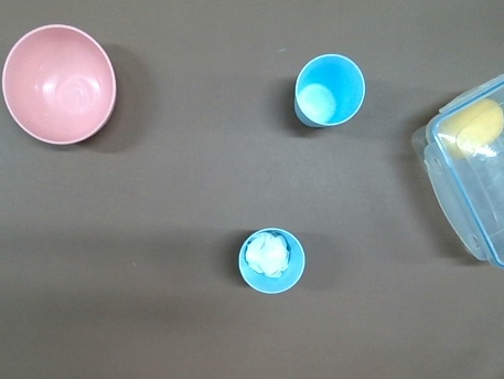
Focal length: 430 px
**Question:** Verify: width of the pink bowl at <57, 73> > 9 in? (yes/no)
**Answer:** no

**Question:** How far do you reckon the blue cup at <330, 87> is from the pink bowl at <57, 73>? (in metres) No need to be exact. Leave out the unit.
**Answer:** 0.34

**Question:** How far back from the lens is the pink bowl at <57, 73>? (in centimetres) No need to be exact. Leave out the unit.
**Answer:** 53

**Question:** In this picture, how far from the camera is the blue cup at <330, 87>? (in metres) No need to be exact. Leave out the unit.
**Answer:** 0.53

